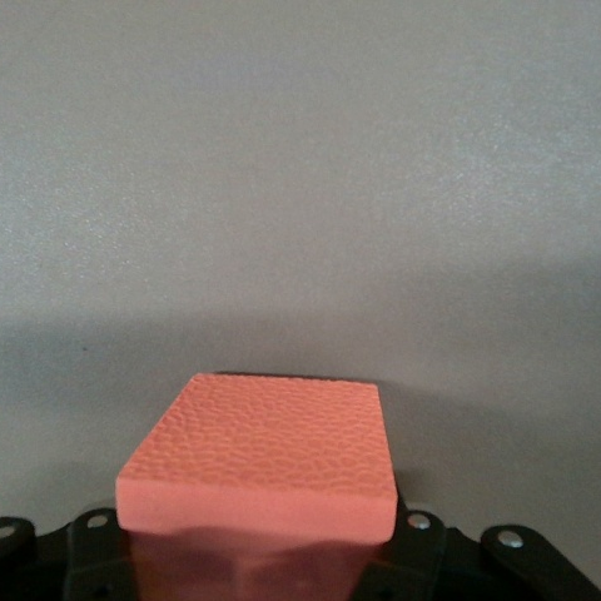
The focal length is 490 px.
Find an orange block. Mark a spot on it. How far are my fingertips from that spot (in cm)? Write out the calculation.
Where the fingertips would meet: at (276, 489), depth ≈ 16.4 cm
Orange block: at (268, 456), depth ≈ 11.7 cm
Forward = object depth - fingertip depth = 11.7 - 16.4 = -4.7 cm
Right of the fingertips ≈ 0.1 cm
Down from the fingertips ≈ -2.6 cm
Straight-line distance = √(forward² + right² + down²) = √((-4.7)² + 0.1² + (-2.6)²) = 5.4 cm
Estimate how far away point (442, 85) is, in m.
0.145
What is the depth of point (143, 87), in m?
0.152
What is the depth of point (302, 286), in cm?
15.5
